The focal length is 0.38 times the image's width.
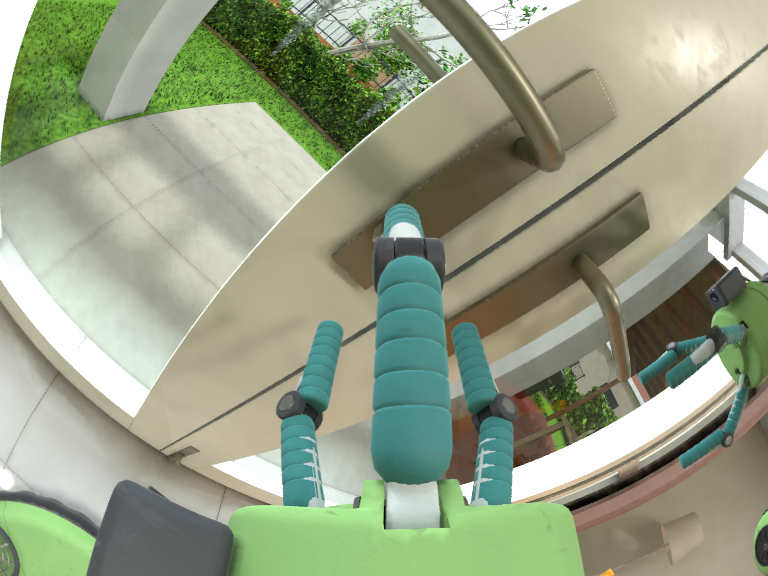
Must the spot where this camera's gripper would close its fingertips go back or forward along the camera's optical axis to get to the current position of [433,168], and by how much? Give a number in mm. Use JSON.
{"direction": "forward", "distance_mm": 42}

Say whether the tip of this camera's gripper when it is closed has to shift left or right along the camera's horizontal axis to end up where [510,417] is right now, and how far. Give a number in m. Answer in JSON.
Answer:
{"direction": "right", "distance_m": 0.043}

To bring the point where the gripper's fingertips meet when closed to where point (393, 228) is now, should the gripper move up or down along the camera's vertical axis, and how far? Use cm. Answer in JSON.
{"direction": "up", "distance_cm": 2.9}

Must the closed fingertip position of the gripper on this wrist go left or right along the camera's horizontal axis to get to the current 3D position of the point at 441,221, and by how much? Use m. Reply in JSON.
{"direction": "right", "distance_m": 0.031}

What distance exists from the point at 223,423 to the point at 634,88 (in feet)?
2.069

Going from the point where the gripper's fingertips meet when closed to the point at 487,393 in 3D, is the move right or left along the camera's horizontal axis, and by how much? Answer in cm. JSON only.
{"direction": "right", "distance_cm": 3.5}

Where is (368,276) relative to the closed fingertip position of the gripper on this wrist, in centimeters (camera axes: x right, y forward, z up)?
(-1.8, 8.3, 1.9)

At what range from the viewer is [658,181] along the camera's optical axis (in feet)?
0.506

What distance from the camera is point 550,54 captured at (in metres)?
0.120

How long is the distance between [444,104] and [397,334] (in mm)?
156

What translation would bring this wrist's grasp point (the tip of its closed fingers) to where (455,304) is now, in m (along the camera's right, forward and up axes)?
(0.051, 0.102, -0.003)

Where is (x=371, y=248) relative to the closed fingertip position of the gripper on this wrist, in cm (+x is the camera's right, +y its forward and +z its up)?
(-1.5, 7.0, 3.8)

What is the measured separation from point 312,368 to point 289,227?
0.117 m

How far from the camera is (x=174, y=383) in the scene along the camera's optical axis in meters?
0.338

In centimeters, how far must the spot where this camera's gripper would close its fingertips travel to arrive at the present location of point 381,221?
8.0

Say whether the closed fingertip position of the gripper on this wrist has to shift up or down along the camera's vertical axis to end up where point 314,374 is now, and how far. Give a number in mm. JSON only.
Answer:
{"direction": "down", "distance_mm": 26}

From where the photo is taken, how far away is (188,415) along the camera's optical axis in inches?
15.61

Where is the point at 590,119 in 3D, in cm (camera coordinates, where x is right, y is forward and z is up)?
(13.5, 13.6, 11.0)

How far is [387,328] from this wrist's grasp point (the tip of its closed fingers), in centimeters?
7.8

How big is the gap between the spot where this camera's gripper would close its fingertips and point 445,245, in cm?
9.1
